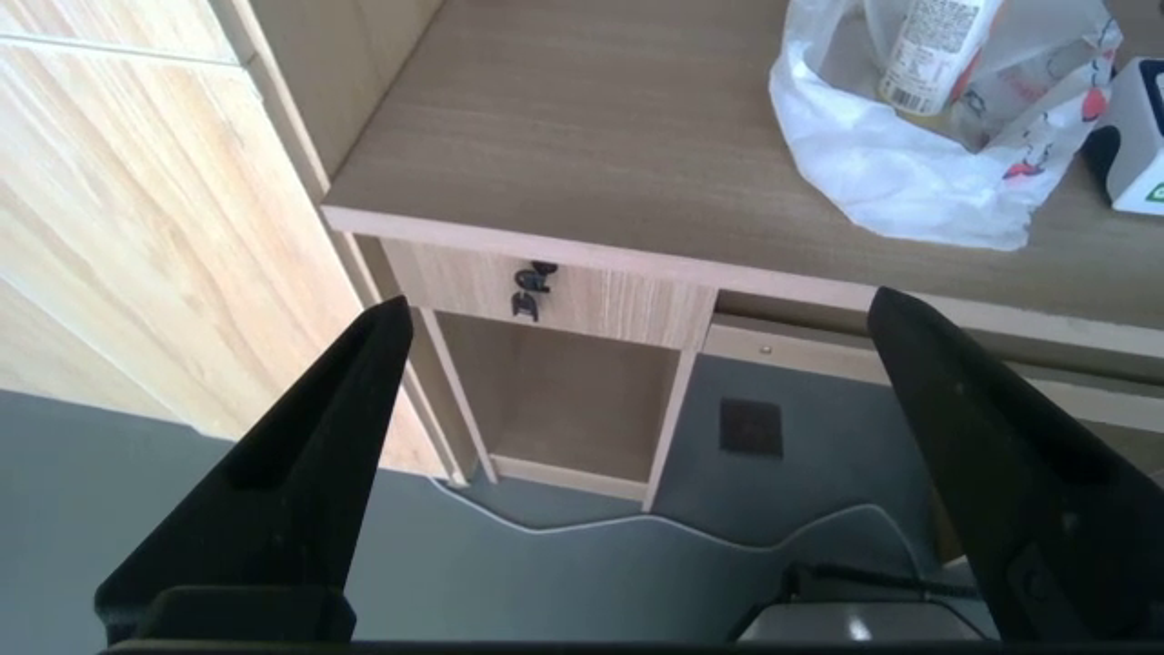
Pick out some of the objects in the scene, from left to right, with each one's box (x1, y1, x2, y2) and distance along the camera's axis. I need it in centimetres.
- wooden cabinet: [0, 0, 475, 480]; 57.8 cm
- white plastic bag: [769, 0, 1122, 251]; 51.9 cm
- white cylindrical can: [878, 0, 1006, 116]; 46.9 cm

